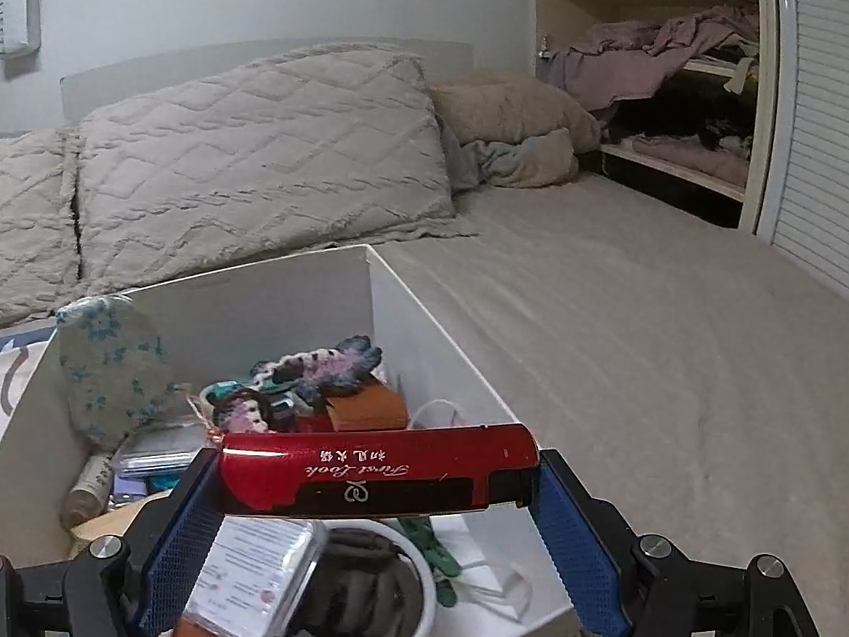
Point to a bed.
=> [703, 360]
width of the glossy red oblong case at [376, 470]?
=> Approx. 2.1 cm
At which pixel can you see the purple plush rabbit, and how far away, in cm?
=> I can't answer that: there isn't a purple plush rabbit in the photo.
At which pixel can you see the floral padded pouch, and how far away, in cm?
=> [110, 382], 28.3 cm
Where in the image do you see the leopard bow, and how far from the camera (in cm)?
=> I can't spot any leopard bow.
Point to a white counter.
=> I can't see the white counter here.
